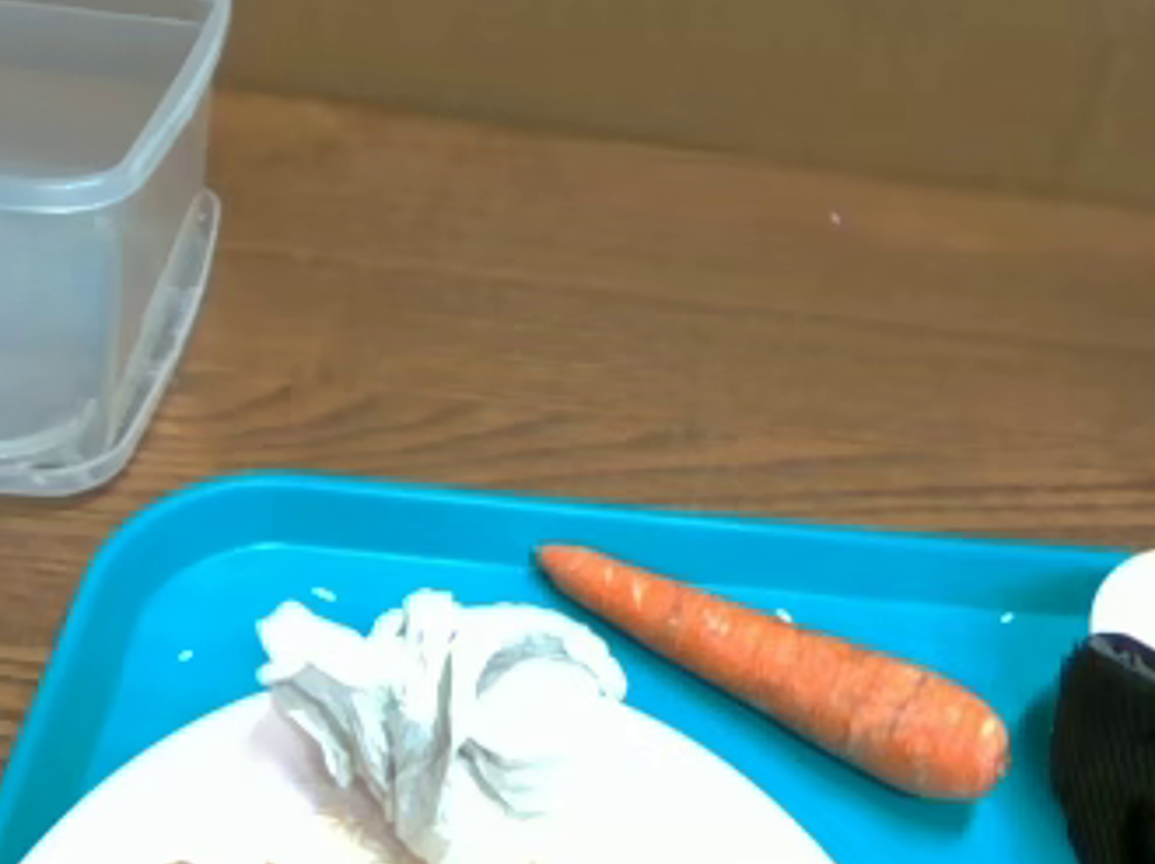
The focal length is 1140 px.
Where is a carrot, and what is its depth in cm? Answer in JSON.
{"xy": [859, 704], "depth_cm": 27.7}
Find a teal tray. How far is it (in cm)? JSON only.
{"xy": [253, 540], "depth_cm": 32.2}
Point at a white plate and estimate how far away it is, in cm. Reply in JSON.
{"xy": [222, 802], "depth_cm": 24.7}
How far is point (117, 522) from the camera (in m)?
0.329
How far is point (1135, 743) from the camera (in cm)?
8.4
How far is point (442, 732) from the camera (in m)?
0.235
